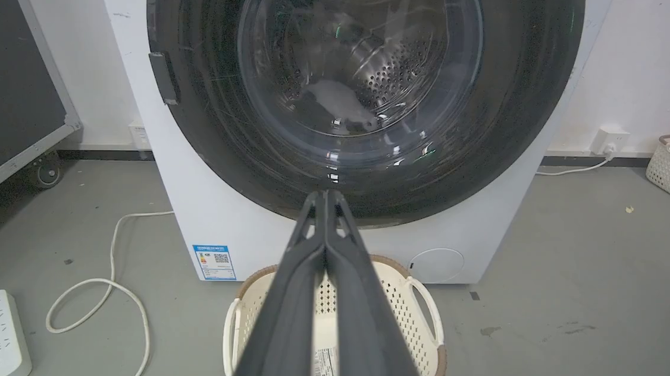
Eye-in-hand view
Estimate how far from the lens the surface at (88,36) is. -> 85.1 cm
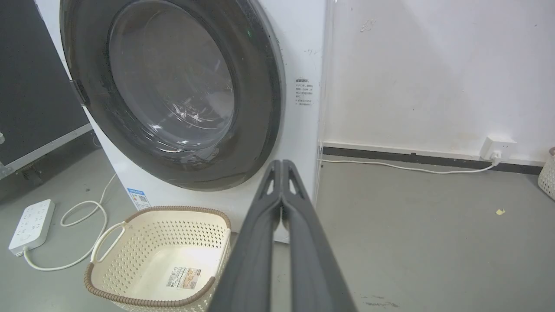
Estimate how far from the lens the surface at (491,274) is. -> 55.3 cm
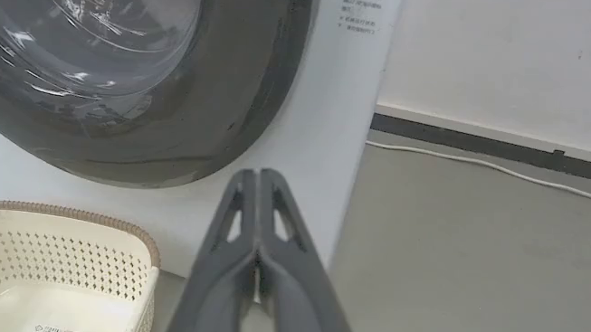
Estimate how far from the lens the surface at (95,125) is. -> 46.0 cm
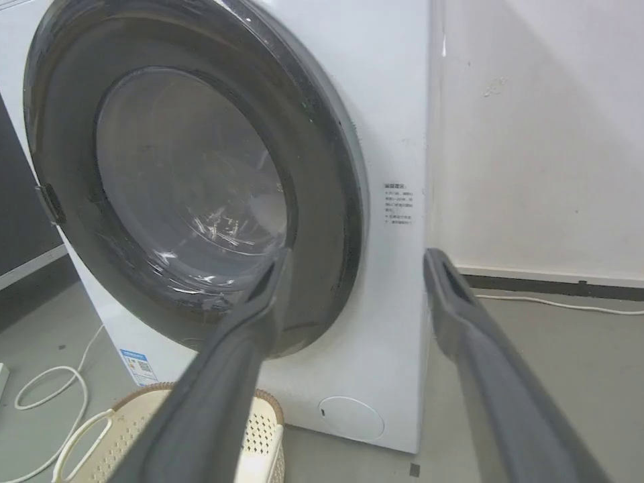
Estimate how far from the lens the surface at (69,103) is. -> 45.4 cm
